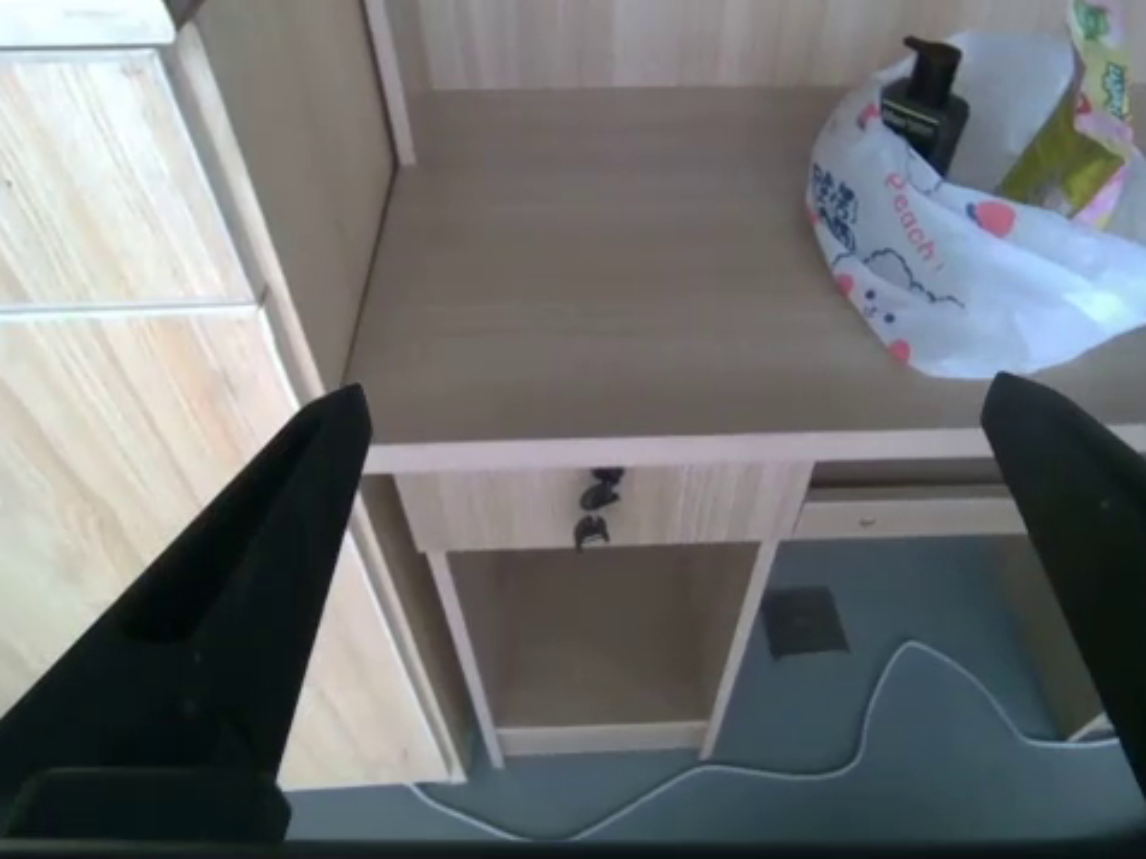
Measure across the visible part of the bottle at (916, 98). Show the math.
True size ≈ 6.1 cm
Edges: (886, 87), (967, 118)
Size in pixels = √((967 − 886)² + (118 − 87)²) = 87 px
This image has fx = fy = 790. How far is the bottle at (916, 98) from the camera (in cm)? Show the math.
Distance = focal length × true size / size in pixels = 790 × 6.1 / 87 = 55.4 cm
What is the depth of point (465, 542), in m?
0.570
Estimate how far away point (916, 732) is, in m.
1.017
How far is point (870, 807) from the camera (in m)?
0.966
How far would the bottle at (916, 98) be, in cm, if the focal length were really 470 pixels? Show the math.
Distance = focal length × true size / size in pixels = 470 × 6.1 / 87 = 33.0 cm
